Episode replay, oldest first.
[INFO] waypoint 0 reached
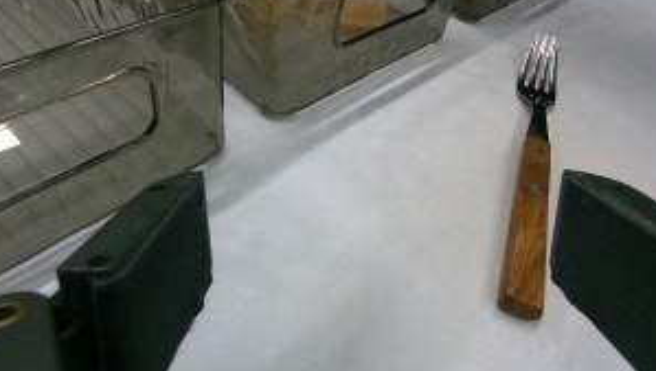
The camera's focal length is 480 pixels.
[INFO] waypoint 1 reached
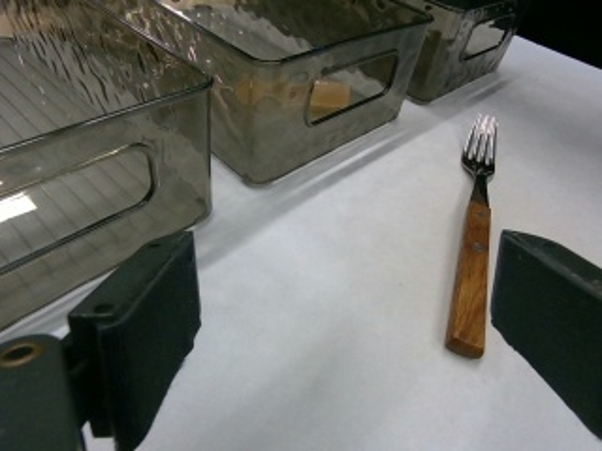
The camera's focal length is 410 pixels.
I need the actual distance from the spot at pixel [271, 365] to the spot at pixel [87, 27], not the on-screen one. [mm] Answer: 207 millimetres.
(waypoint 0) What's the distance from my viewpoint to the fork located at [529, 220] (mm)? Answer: 199 millimetres.
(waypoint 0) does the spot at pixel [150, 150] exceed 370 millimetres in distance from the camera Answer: No.
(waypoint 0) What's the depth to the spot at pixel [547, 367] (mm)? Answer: 168 millimetres.
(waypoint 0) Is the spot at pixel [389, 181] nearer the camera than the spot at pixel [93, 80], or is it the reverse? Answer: The spot at pixel [93, 80].
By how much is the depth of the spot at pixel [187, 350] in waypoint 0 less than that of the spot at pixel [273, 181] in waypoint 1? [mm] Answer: 90 millimetres.
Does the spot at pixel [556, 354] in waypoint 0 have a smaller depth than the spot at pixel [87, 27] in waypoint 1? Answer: Yes.
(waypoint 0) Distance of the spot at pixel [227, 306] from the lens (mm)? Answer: 170 millimetres.
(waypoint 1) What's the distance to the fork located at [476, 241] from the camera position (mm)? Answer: 215 millimetres.
